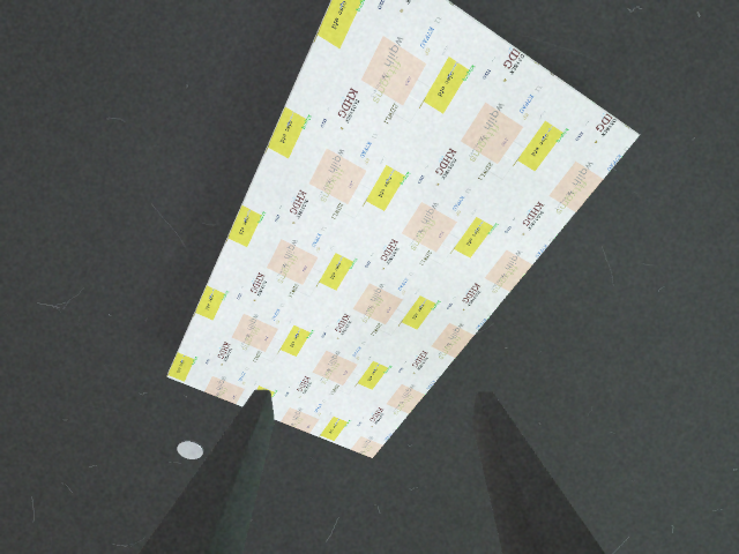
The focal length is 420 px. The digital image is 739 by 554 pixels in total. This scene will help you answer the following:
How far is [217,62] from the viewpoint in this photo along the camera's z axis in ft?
0.701

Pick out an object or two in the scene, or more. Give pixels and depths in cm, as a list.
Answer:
- coin [189,449]: 34.1 cm
- box [390,217]: 22.0 cm

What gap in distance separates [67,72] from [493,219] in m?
0.231

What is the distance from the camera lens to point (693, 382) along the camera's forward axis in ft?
1.008

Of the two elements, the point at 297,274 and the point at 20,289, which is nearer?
the point at 297,274

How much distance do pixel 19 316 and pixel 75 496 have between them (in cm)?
19.0

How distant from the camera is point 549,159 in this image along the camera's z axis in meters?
0.206

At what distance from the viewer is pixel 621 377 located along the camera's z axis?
306 mm

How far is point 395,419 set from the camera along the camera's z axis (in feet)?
0.942

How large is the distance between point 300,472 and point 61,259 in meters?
0.239

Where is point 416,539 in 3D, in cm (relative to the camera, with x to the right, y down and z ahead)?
(4.4, 24.7, 39.8)

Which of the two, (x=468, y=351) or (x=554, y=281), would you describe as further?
(x=468, y=351)

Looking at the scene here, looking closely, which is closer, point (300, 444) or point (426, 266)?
point (426, 266)

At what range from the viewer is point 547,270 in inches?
10.48

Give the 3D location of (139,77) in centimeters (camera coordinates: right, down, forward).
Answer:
(-11.8, -10.2, 21.7)

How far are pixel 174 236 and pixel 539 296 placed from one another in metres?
0.232

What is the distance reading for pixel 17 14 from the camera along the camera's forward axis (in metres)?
0.205

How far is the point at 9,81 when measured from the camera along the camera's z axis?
0.218 m
